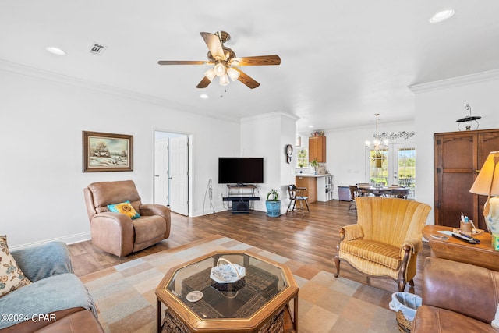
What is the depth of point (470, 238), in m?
1.850
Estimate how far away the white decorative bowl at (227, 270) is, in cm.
176.7
